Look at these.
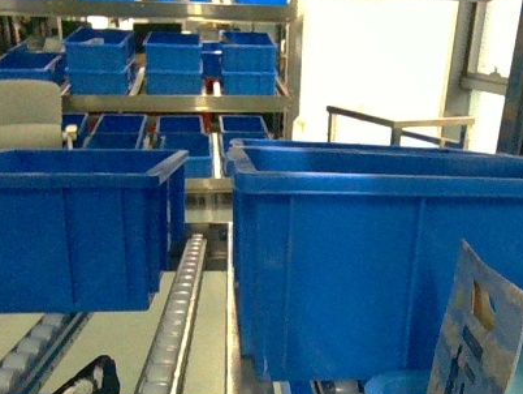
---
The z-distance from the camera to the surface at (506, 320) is 10 in.
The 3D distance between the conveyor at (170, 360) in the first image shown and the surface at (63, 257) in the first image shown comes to 8 in.
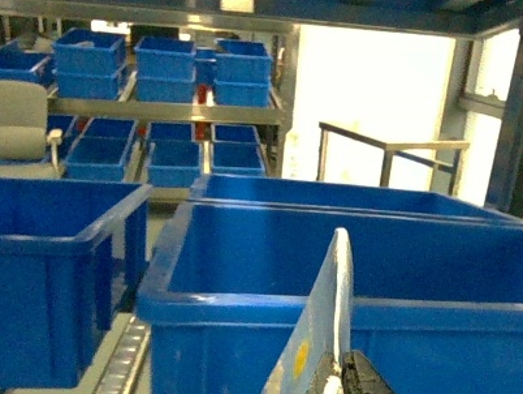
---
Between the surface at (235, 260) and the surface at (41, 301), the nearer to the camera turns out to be the surface at (41, 301).
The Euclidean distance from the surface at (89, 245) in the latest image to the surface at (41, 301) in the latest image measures 3 in.
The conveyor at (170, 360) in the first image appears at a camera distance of 21 in.
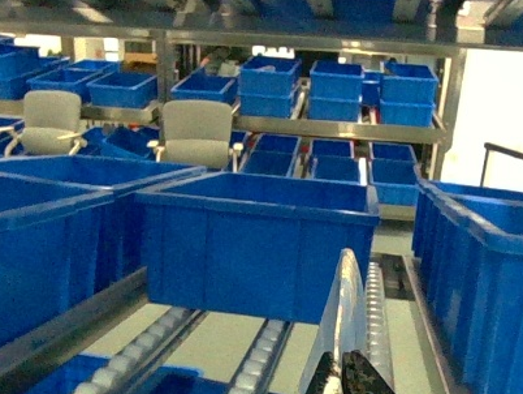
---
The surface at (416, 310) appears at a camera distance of 31 in.
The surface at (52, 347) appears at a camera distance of 23 in.
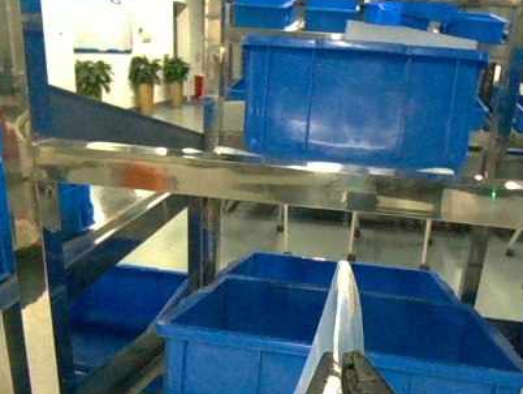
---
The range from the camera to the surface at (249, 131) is 32 in.
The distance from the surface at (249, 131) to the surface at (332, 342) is 28 in.
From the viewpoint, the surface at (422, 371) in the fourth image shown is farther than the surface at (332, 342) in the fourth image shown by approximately 19 in.
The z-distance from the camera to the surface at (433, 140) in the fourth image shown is 29 in.
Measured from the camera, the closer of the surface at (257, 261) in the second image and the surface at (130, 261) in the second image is the surface at (257, 261) in the second image.
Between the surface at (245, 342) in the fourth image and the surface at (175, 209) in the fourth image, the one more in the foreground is the surface at (245, 342) in the fourth image.
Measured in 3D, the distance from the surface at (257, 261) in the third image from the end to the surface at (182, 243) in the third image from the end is 9 in.
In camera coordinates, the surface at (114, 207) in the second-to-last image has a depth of 30 in.
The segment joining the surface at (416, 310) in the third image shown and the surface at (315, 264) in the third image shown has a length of 8 in.
